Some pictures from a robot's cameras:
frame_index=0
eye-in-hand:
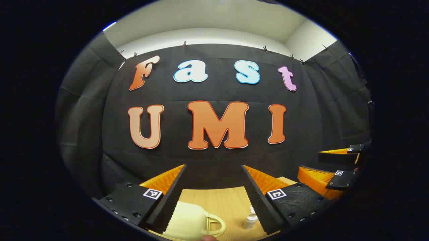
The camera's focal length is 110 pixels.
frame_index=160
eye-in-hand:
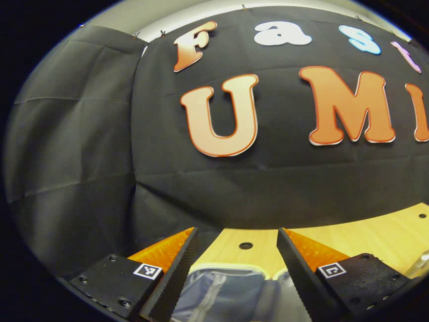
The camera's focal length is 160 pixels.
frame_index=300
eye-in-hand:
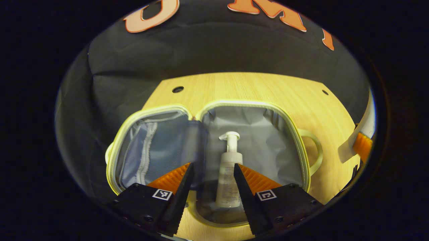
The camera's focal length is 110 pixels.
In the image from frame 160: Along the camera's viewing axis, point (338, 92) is 37.3 centimeters out.
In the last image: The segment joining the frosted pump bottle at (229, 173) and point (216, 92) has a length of 36.1 centimeters.
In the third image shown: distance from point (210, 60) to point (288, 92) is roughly 40.2 centimeters
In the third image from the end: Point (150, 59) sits 67.0 centimeters from the camera.
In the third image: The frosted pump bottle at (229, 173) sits 16.5 centimeters from the camera.
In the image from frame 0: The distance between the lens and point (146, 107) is 64.9 centimeters.
